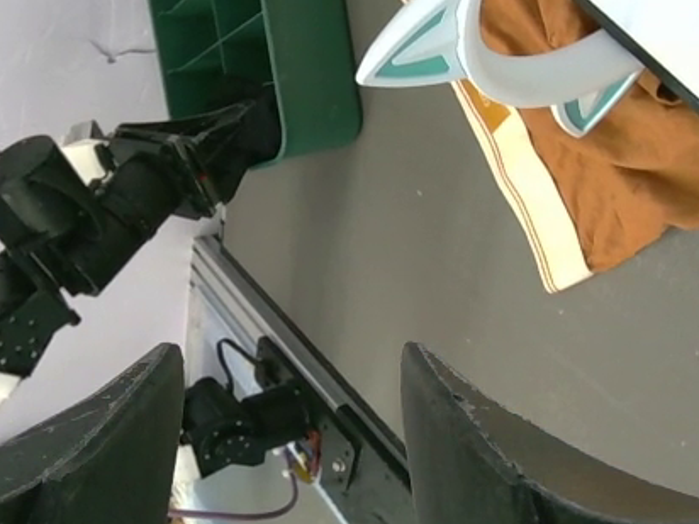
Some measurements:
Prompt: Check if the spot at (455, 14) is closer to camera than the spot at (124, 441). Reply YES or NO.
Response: NO

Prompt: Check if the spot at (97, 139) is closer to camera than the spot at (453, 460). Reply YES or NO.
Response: NO

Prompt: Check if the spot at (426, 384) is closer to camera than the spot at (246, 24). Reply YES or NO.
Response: YES

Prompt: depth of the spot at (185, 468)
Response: 650mm

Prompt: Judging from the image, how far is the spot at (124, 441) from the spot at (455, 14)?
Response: 204mm

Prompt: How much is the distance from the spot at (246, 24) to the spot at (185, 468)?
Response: 431mm

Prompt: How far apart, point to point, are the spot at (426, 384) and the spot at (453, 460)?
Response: 22mm

